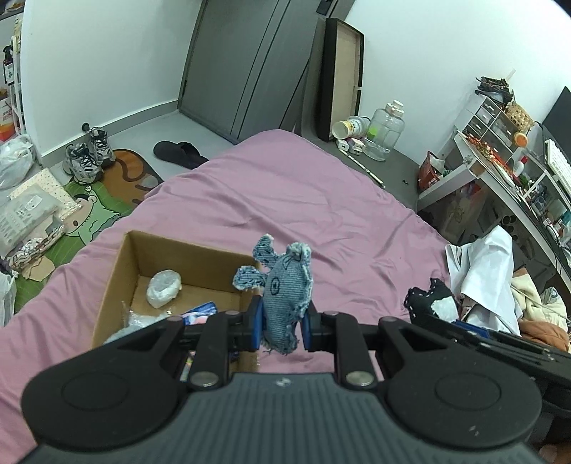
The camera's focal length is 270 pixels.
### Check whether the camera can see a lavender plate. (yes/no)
no

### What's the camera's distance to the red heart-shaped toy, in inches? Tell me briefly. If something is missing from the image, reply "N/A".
N/A

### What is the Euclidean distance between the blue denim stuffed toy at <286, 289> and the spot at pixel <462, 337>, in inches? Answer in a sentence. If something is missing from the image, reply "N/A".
The distance from the blue denim stuffed toy at <286, 289> to the spot at pixel <462, 337> is 4.5 in.

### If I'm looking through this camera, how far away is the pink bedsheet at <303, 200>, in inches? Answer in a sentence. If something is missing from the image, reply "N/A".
Seen from the camera, the pink bedsheet at <303, 200> lies at a depth of 20.4 in.

